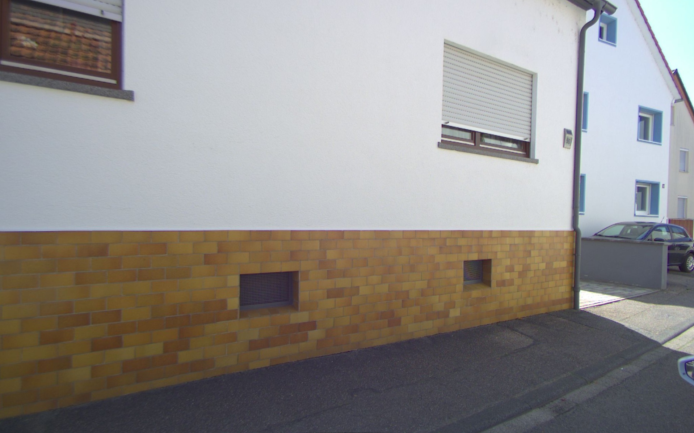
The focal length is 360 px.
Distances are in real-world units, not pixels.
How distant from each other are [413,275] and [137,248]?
2.84 meters

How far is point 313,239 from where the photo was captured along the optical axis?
3618 millimetres

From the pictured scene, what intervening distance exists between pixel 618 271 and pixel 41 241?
36.0 feet

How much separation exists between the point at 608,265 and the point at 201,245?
9944 millimetres

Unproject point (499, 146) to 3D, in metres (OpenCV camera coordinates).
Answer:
(2.24, -0.98, 5.21)

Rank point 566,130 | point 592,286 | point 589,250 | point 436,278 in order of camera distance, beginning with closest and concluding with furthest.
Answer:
point 436,278
point 566,130
point 592,286
point 589,250

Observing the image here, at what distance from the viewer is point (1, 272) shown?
7.95 ft

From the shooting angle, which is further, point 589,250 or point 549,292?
point 589,250

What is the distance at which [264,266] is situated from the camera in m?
3.33

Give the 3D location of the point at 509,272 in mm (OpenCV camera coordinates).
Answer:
(2383, 791, 5203)

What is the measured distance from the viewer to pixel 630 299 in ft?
22.3

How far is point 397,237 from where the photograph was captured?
4144 millimetres

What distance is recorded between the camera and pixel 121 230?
279cm

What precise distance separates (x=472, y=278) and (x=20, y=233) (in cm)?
484

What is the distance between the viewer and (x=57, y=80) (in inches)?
101

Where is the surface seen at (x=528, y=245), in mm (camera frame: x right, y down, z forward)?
(2789, 430, 5461)

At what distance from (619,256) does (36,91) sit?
1107 cm

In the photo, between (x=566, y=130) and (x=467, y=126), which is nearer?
(x=467, y=126)

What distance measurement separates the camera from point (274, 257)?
3400 mm

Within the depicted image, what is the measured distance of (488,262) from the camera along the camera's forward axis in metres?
4.99

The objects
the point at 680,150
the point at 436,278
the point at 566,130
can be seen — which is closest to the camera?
the point at 436,278

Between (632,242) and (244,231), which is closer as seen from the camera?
(244,231)

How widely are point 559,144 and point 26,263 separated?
22.2 feet
